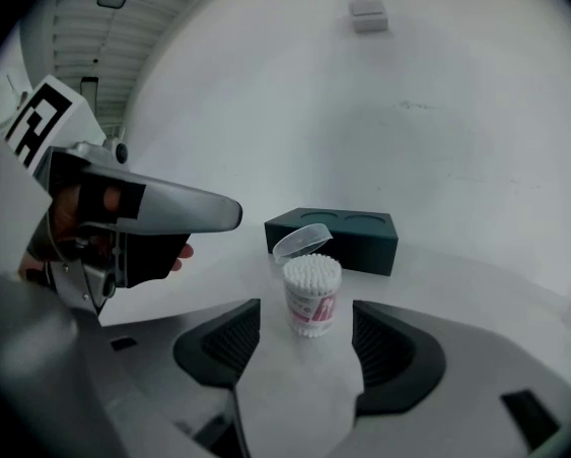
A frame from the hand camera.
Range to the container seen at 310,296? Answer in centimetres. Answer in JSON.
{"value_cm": 12.4}
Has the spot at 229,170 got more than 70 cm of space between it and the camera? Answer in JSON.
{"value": false}
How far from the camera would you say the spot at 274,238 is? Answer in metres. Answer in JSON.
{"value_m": 0.308}
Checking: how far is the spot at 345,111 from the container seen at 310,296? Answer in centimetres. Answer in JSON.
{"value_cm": 37.0}
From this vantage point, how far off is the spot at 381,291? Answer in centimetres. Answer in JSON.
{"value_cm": 19.0}
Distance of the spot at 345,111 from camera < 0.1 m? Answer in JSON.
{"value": false}
